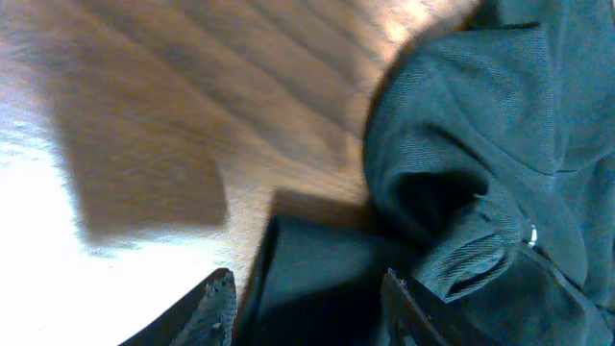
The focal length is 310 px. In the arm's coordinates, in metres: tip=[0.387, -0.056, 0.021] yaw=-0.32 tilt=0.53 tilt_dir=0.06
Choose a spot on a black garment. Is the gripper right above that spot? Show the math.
Black garment: pixel (490, 157)
Going straight down, the gripper lands at: (272, 244)
Gap right in the picture ≈ 0.111 m
Gap up in the picture ≈ 0.026 m
Picture right, in the arm's axes = (cos(yaw), sin(yaw)) = (cos(-0.32), sin(-0.32)) = (0.949, -0.315)
Picture up, in the arm's axes = (-sin(yaw), cos(yaw)) = (0.315, 0.949)
Move = gap right × picture right + gap up × picture up = 0.111 × (0.949, -0.315) + 0.026 × (0.315, 0.949) = (0.114, -0.010) m
Goal = tip + move = (0.387, -0.056) + (0.114, -0.010) = (0.501, -0.066) m
Distance to move = √(0.114² + (-0.010)²) = 0.114 m
Lined up (within 0.02 m)? 0.114 ≥ 0.02, so no
